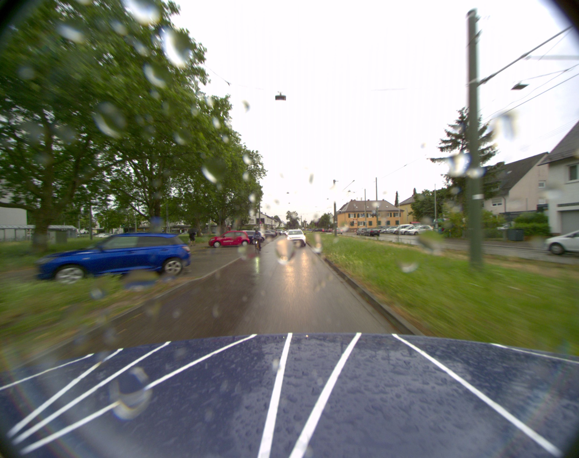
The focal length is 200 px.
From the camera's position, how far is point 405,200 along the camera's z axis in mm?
79462

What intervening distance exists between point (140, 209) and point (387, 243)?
97.9 ft

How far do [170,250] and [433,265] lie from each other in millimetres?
8841

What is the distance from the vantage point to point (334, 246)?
43.1ft

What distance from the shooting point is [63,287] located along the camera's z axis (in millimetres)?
5375

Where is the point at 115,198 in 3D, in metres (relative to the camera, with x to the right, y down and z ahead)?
(-20.76, -3.93, 24.10)

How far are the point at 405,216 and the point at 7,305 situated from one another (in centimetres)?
8841

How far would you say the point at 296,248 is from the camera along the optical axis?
1812 cm

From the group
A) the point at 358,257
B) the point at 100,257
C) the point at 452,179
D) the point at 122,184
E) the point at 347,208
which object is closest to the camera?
the point at 100,257

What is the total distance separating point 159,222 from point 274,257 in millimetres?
16123

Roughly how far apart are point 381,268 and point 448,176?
2507 cm

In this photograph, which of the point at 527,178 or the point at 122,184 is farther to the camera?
the point at 527,178

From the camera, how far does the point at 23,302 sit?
4.15 metres

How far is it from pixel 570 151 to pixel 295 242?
22.0 m

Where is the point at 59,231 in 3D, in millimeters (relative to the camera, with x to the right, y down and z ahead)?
(-25572, -17, 22546)

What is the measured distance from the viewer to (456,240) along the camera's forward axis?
21126 mm

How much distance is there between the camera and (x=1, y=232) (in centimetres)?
3888

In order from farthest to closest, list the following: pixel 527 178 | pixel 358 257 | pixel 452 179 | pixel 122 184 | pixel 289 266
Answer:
pixel 527 178 → pixel 122 184 → pixel 452 179 → pixel 289 266 → pixel 358 257

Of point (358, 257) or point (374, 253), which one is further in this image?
point (374, 253)

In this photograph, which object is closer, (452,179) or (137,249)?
(137,249)

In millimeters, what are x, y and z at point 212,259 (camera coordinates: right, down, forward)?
(-4379, 1605, 11437)

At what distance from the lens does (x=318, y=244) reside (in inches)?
659

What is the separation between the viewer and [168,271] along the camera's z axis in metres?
6.72
